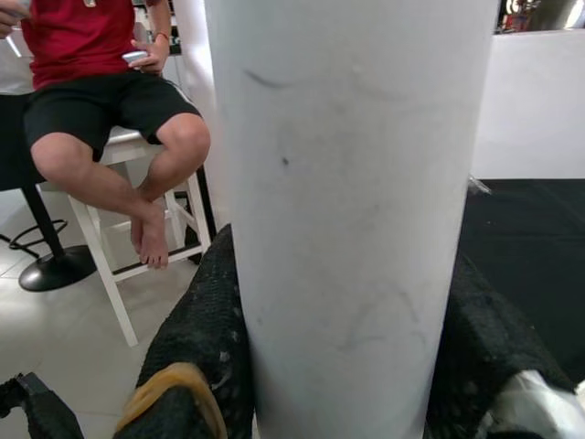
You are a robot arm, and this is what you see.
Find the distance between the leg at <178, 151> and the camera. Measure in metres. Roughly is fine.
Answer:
0.94 metres
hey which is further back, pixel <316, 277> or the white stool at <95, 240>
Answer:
the white stool at <95, 240>
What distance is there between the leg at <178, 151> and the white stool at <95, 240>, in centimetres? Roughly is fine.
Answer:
36 centimetres
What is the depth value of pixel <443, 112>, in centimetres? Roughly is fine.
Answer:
5 centimetres
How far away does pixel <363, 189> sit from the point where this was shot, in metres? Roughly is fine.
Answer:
0.05 metres
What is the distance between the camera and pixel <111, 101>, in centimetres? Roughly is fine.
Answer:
98 centimetres
